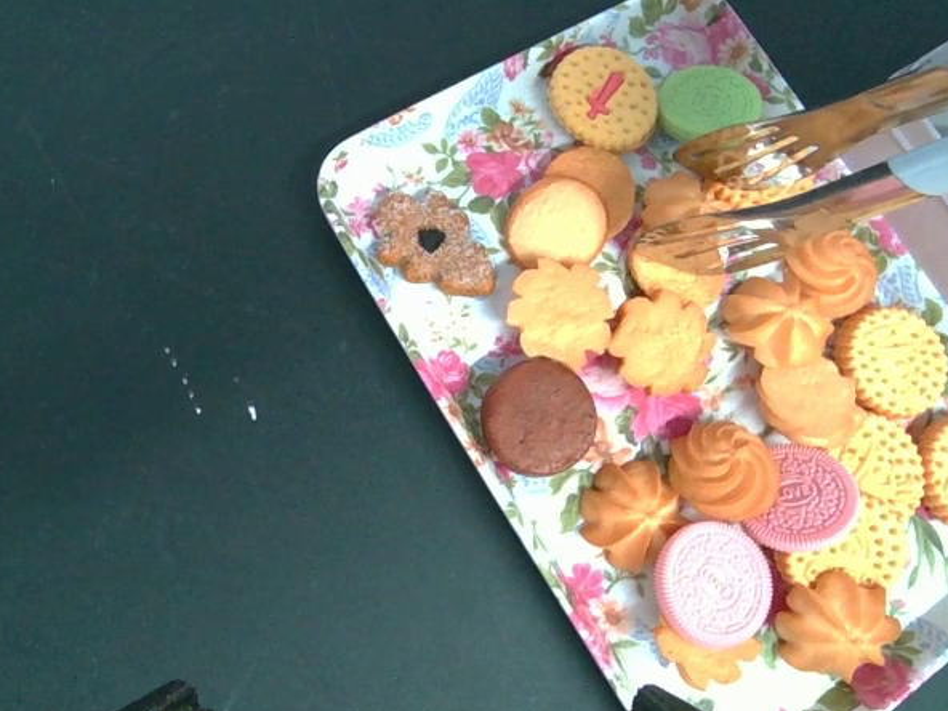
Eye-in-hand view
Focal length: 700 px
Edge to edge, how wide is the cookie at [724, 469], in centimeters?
Just about 4.0 centimeters.
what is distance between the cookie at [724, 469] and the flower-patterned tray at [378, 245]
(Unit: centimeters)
Somewhere around 15.9 centimeters.
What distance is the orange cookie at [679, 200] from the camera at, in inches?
11.4 inches from the camera.
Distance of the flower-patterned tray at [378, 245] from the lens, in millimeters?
The camera is 282 millimeters from the flower-patterned tray at [378, 245].
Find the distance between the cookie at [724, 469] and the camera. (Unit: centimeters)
Looks like 26.1 centimeters.
